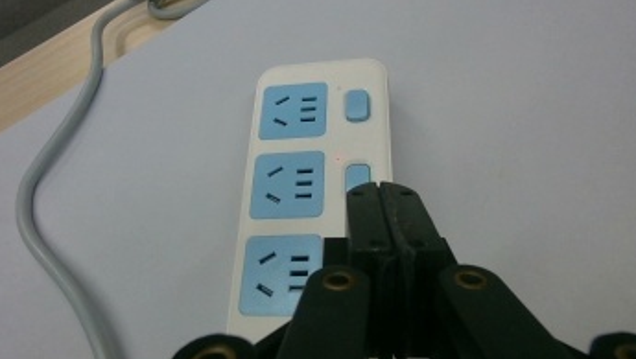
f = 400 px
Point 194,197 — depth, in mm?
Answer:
231 millimeters.
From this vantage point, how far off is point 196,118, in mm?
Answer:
256 millimeters.
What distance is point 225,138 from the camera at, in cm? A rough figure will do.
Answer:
25 centimeters.
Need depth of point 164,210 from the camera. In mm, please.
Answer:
231 millimeters.
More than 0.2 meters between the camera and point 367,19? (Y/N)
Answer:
Y.
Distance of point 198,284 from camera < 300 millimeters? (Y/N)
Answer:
Y.
